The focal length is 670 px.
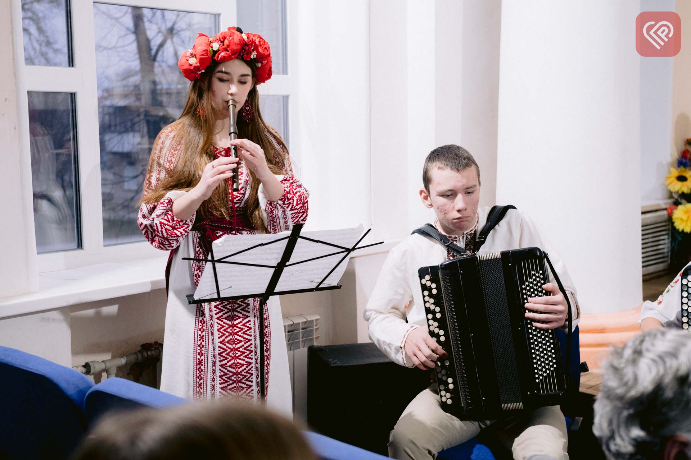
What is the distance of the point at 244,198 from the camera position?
2168 mm

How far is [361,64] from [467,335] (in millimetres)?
1735

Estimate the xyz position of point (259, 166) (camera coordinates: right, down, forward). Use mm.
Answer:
(-256, -189, 1989)

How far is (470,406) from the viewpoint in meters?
1.95

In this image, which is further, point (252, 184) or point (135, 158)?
point (135, 158)

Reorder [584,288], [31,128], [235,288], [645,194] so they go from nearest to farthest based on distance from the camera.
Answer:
[235,288], [31,128], [584,288], [645,194]

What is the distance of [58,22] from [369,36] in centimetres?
140

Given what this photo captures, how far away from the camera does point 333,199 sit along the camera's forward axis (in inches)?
133

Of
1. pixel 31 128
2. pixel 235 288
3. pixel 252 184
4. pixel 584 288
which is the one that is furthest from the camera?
pixel 584 288

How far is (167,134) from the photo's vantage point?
2.16 meters

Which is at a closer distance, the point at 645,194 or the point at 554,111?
the point at 554,111

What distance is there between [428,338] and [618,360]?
3.23 ft

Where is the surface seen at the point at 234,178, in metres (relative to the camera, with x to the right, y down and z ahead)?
(-0.33, -0.15, 1.98)

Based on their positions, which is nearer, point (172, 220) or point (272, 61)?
point (172, 220)

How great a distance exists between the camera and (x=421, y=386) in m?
2.66

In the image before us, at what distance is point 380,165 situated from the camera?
336cm

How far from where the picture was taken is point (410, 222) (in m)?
3.42

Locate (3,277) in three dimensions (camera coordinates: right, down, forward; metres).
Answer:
(-1.11, 0.15, 2.15)

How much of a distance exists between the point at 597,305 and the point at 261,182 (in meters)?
1.78

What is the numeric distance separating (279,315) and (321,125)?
137 cm

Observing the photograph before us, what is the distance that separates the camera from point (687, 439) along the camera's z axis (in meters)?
0.91

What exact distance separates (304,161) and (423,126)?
2.08 ft

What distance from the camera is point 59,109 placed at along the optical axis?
8.77ft
